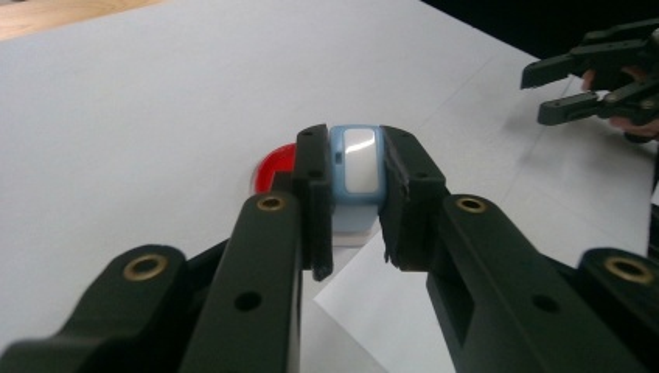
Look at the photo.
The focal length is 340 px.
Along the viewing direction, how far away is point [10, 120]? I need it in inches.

8.9

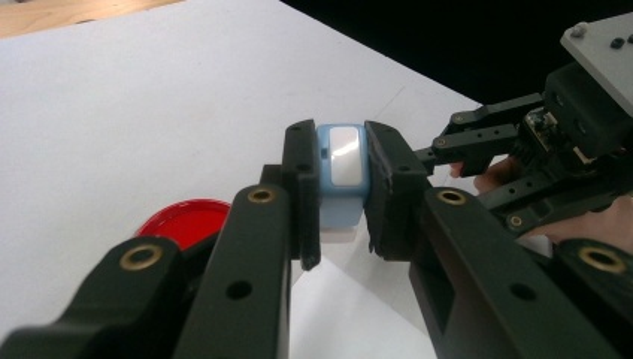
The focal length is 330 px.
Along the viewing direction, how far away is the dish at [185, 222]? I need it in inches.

7.7

